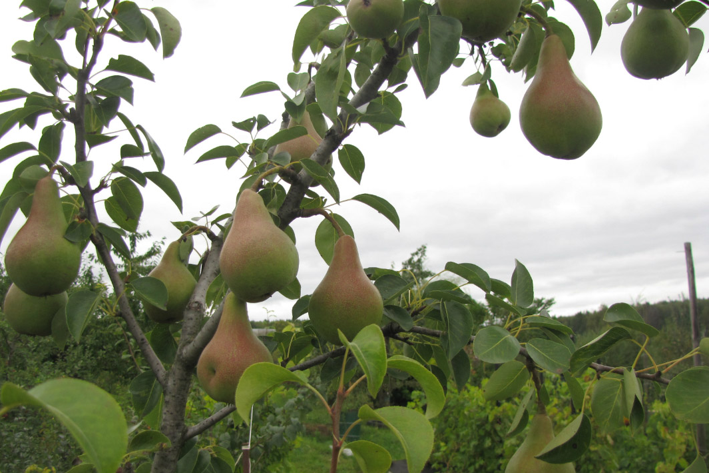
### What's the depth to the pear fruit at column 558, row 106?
About 56.4 centimeters from the camera.

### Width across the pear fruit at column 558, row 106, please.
Close to 7.2 centimeters.

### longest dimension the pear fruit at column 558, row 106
Around 11.4 centimeters, longest side.

